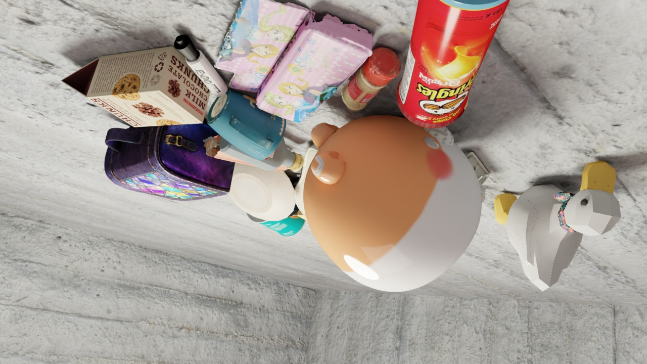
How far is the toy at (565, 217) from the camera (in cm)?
85.8
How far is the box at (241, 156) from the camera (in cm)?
87.1
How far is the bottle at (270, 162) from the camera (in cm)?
83.9
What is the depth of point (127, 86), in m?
0.67
